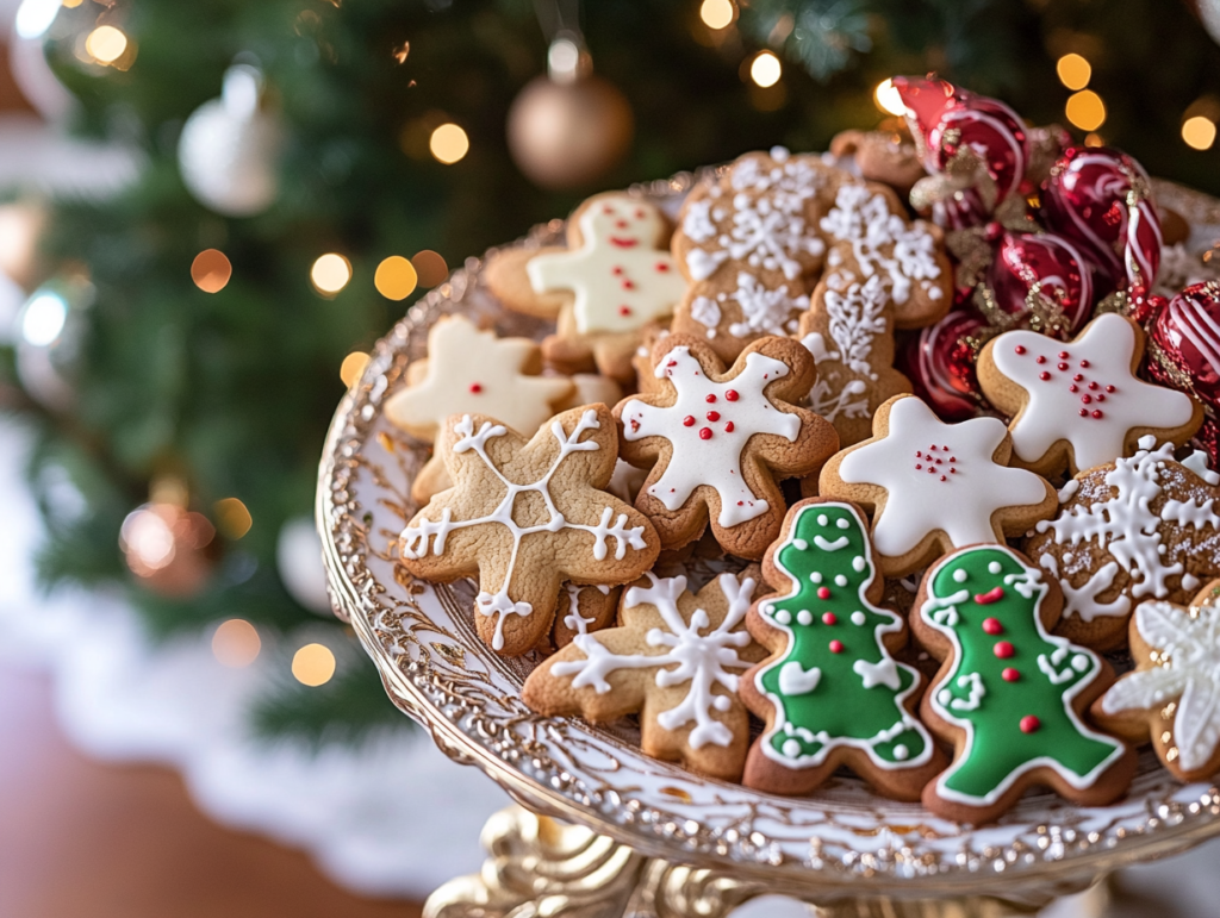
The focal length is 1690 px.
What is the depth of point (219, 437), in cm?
94.6
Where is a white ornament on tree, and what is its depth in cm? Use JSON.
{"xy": [234, 148], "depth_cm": 80.1}
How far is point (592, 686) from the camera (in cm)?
53.8
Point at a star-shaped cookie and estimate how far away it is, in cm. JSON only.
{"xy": [528, 519], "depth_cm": 57.0}
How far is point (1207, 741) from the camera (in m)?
0.50
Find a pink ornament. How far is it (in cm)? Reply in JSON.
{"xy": [963, 142], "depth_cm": 61.4}
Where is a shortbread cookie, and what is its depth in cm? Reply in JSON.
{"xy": [832, 666], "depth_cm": 52.5}
